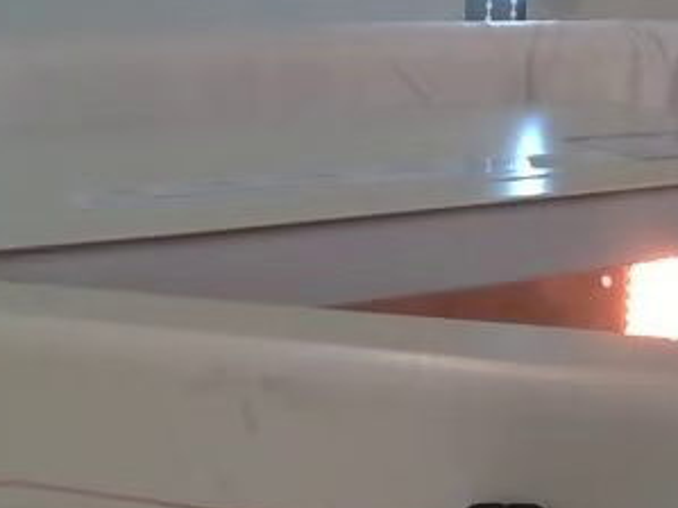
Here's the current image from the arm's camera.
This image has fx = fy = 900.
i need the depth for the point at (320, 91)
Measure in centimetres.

58.7 centimetres

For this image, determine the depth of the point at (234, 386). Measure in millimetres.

184 millimetres

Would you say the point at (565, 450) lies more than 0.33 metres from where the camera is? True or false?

false

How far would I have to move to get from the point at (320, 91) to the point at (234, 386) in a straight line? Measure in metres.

0.425 metres

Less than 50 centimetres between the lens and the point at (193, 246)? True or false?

true

